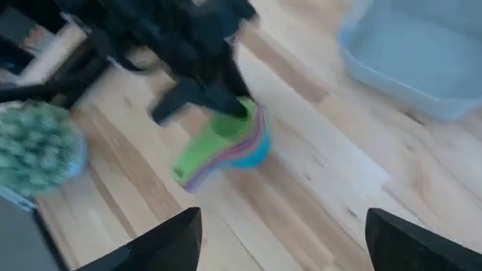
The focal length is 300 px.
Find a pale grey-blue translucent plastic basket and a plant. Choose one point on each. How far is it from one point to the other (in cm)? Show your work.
Pale grey-blue translucent plastic basket: pixel (434, 50), depth: about 42.8 cm
Plant: pixel (30, 155), depth: about 46.7 cm
Gap across the image: about 62.6 cm
Depth gap = 46.7 - 42.8 = 3.9 cm
Straight-line distance = sqrt(gap across the image^2 + depth gap^2) = sqrt(62.6^2 + 3.9^2) = 62.7 cm
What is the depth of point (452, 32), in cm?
42.6
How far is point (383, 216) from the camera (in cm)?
9.7
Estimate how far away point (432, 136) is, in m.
0.408
